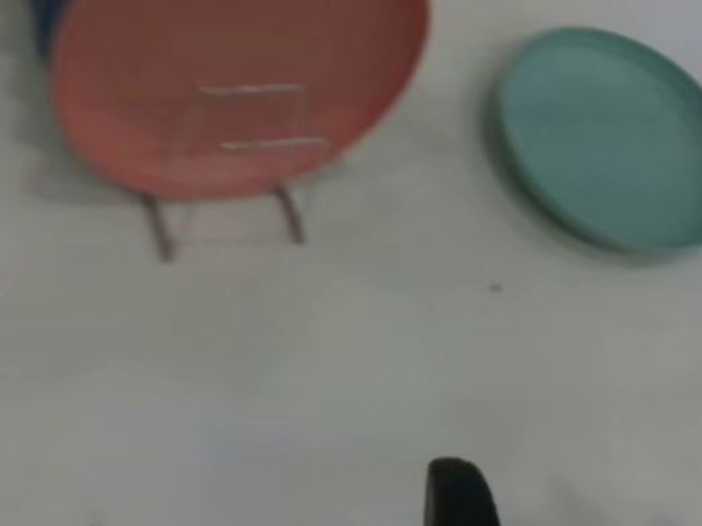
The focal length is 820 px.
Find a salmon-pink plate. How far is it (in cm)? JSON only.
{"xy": [188, 97], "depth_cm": 46.5}
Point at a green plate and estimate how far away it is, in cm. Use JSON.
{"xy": [619, 144], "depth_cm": 60.7}
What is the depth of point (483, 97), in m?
0.601
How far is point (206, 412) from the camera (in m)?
0.440
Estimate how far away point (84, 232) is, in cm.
46.8
